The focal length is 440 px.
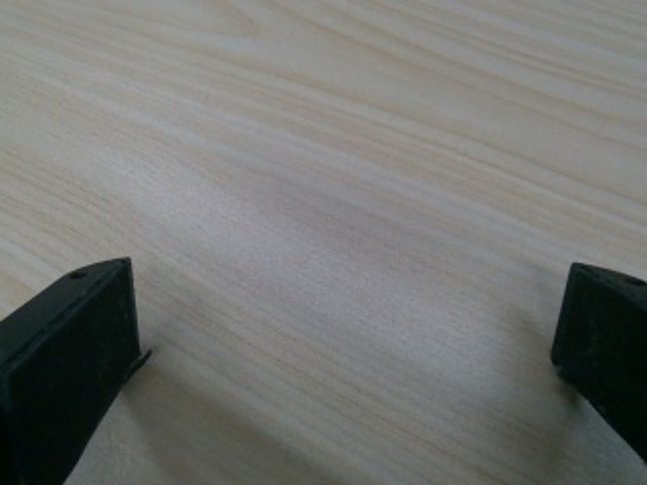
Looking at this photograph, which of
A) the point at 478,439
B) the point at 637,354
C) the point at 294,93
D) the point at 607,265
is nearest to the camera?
the point at 637,354

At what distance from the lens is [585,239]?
113mm

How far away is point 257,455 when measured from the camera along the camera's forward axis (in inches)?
3.42

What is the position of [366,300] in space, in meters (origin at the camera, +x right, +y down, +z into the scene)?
(0.010, 0.013, 0.103)

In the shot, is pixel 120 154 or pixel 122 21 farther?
pixel 122 21

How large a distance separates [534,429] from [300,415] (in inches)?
1.90

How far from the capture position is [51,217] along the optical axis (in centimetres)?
10.9

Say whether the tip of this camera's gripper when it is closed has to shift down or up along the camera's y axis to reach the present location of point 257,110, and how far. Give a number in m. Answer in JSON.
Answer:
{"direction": "up", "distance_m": 0.045}

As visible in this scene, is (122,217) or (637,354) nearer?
(637,354)

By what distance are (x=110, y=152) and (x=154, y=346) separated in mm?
58

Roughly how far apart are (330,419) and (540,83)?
11.7 centimetres

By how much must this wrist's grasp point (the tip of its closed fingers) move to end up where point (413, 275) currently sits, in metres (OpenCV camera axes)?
(0.019, 0.002, -0.006)

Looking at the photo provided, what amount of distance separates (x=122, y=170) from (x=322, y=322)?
68 millimetres

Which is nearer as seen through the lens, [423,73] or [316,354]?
[316,354]

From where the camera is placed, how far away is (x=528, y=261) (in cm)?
11.0

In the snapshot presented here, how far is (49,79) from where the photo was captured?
5.17 inches

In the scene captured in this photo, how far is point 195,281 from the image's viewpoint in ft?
0.338

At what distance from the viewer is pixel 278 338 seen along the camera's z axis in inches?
3.85

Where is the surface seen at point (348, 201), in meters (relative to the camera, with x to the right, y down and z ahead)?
(0.006, -0.011, 0.115)

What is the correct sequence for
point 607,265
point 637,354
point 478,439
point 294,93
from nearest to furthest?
point 637,354 < point 478,439 < point 607,265 < point 294,93

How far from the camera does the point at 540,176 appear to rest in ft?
0.399

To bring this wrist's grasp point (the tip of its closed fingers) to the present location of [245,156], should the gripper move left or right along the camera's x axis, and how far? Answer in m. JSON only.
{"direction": "left", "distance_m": 0.024}

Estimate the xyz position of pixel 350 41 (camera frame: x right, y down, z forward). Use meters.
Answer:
(0.009, -0.066, 0.144)

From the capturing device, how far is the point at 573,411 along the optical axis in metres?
0.094

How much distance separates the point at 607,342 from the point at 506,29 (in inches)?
4.59

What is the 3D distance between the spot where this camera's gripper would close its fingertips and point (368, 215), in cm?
1.6

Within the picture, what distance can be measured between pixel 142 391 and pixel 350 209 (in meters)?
0.065
